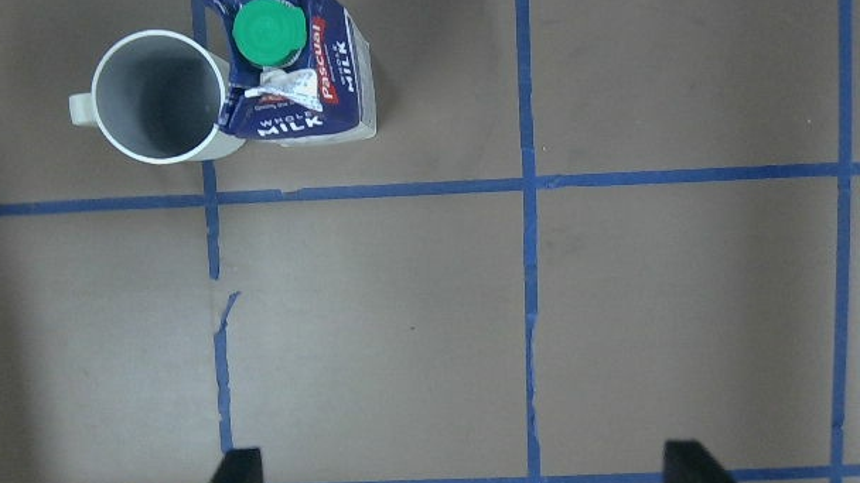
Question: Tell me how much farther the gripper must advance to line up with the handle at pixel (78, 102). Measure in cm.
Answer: The handle at pixel (78, 102) is 26.5 centimeters ahead.

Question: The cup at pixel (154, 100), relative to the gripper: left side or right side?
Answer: The answer is left.

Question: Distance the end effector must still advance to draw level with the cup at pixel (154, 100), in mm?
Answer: The cup at pixel (154, 100) is 333 millimeters ahead.

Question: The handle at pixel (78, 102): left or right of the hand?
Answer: Left, as far as I can tell.

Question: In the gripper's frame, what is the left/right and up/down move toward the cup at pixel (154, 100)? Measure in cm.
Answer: Go 19.9 centimeters to the left and 11.0 centimeters up.

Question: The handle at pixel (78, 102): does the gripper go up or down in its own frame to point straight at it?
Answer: Move the gripper up.

